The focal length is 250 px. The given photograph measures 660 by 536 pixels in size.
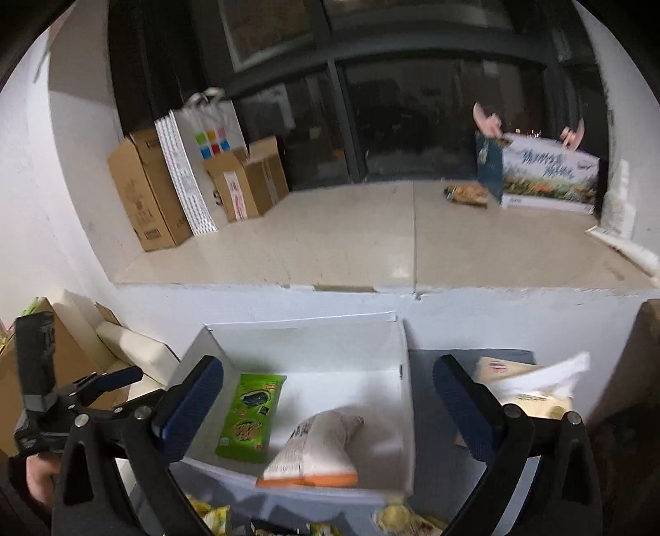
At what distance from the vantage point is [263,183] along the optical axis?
2.302 feet

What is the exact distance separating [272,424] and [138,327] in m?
0.768

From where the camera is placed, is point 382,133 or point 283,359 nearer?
point 283,359

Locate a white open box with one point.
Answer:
(305, 330)

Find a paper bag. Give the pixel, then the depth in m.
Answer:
(198, 156), 0.600 m

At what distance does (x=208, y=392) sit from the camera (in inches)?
3.60

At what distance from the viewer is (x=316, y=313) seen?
1.261 ft

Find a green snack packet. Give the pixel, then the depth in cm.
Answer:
[249, 417], 32.0 cm

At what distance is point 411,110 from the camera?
0.594m

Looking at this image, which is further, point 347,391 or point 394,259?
point 394,259

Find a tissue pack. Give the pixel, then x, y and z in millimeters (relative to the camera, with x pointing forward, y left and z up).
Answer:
(532, 391), at (158, -188, -97)

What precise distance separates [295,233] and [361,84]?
20.72 inches

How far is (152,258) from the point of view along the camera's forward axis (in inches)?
26.70

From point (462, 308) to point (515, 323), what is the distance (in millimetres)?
92

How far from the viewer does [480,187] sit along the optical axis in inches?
21.45

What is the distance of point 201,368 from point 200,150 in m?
0.740

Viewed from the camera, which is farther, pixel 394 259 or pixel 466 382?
pixel 394 259

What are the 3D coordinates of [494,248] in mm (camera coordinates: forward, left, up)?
(337, -268, 58)

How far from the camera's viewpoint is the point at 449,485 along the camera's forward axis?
0.647 feet

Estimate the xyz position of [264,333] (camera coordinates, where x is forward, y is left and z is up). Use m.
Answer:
(0.339, 0.085, -0.068)

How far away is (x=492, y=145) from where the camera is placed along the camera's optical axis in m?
0.431
